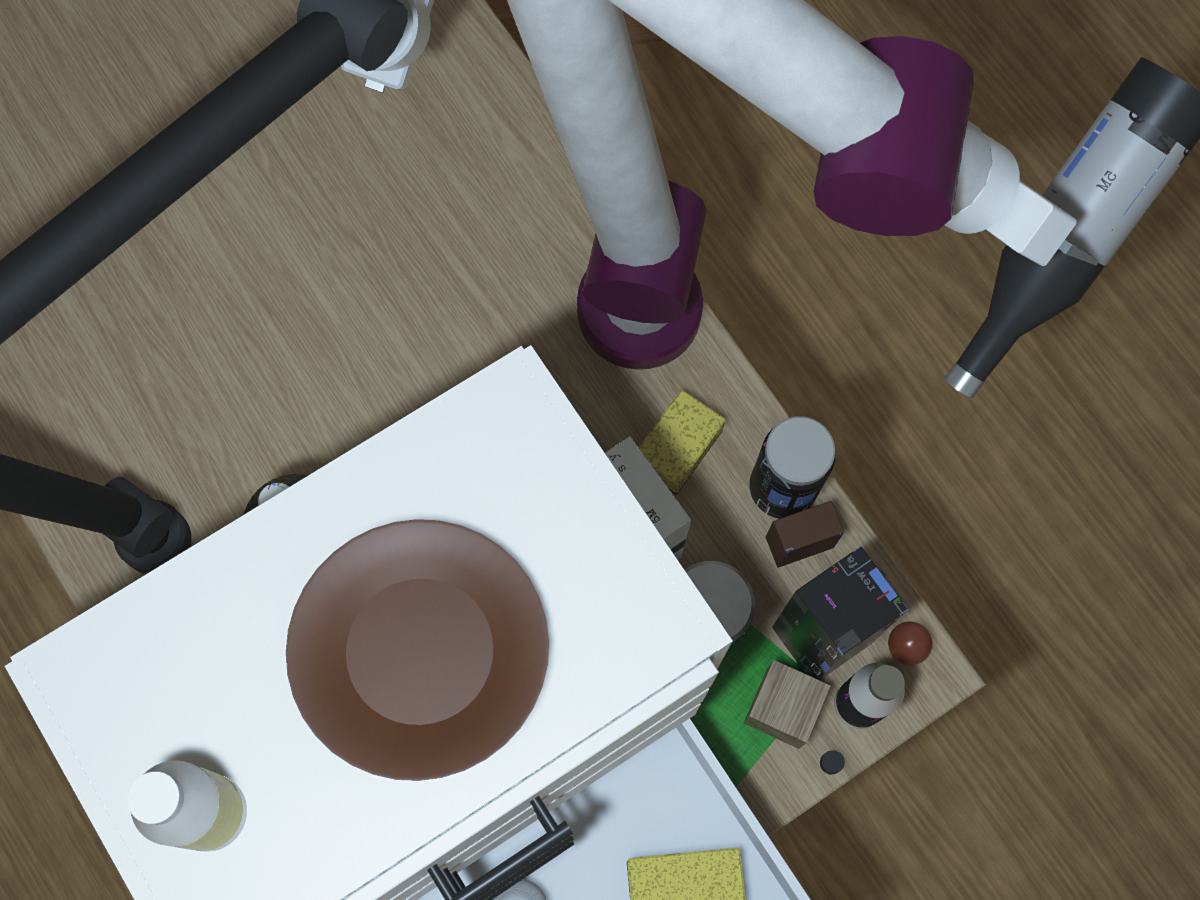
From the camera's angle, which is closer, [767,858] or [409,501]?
[409,501]

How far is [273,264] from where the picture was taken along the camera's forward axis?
1.699 metres

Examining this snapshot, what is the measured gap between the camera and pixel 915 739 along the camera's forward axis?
8.112 feet

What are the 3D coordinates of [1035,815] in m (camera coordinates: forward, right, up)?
(2.443, 0.661, -0.555)

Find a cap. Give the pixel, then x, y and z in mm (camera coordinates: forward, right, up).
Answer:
[832, 762], at (1545, 223, -300)

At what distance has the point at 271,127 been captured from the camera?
1743 millimetres

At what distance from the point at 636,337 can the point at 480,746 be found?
64.9cm

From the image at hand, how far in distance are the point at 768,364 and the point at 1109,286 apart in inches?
23.22

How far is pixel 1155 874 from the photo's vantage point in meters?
2.420

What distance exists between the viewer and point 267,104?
1.114 meters

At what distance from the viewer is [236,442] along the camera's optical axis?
164.5 cm

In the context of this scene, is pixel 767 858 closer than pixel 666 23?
No

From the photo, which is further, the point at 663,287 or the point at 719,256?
the point at 719,256

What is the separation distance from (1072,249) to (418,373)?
2.317ft

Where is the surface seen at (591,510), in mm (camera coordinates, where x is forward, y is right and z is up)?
(1152, -6, -43)

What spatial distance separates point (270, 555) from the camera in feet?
3.743

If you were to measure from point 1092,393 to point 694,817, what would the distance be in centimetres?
145.3

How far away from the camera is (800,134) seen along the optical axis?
1.126m

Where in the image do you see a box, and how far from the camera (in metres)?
(838, 614), 1.409 metres
